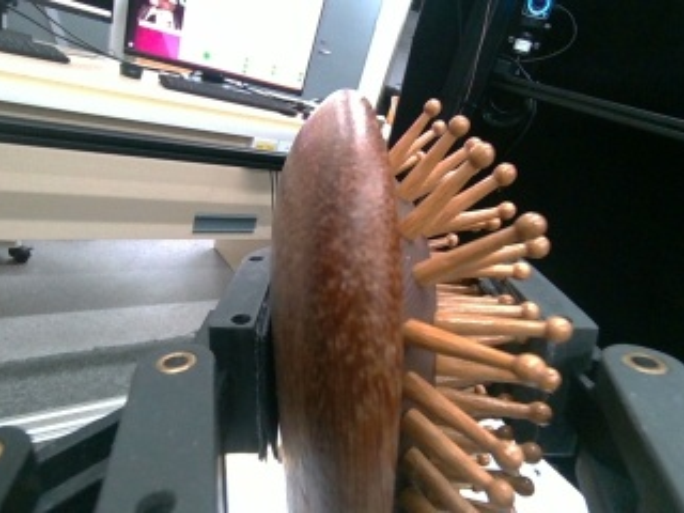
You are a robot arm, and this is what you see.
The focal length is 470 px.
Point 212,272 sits 191 centimeters from the camera.
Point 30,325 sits 134 centimeters from the camera.
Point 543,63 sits 124 centimeters from the camera.
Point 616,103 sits 107 centimeters from the camera.
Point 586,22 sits 117 centimeters from the camera.
